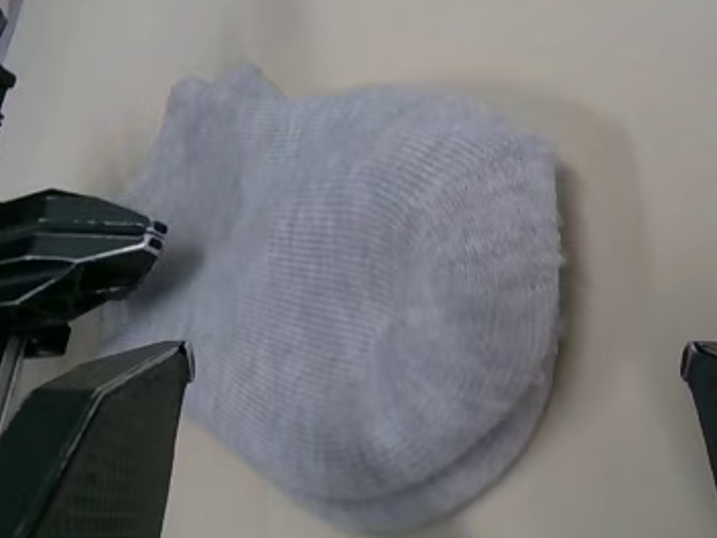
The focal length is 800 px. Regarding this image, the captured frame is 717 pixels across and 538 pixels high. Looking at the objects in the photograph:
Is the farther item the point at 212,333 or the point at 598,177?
the point at 212,333

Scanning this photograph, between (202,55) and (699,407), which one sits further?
(202,55)

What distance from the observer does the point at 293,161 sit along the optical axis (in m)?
0.193

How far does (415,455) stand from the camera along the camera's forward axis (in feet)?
0.429

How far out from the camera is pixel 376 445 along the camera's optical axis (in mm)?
139

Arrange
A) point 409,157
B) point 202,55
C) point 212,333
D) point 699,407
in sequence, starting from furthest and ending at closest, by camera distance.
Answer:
point 202,55 > point 212,333 > point 409,157 > point 699,407

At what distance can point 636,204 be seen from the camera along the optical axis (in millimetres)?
113

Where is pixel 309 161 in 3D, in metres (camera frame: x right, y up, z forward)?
(-0.011, 0.024, 0.184)

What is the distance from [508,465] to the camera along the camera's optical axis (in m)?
0.120

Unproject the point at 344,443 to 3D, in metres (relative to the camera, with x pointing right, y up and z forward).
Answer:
(-0.003, -0.032, 0.146)

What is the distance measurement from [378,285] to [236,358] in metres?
0.055

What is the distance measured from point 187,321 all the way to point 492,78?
0.394ft

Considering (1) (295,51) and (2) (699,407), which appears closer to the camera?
(2) (699,407)

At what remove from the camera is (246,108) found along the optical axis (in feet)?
0.758

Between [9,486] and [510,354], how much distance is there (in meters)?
0.077

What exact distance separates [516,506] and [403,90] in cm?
8.6

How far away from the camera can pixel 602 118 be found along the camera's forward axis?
121 millimetres

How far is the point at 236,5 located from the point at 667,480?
23.0 centimetres

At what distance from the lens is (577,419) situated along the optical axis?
0.111 meters

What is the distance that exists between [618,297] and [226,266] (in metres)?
0.123

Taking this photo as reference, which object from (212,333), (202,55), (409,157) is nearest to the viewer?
(409,157)

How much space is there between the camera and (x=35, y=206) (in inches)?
8.68

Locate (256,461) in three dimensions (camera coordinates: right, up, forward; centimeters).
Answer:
(-2.2, -4.2, 17.1)
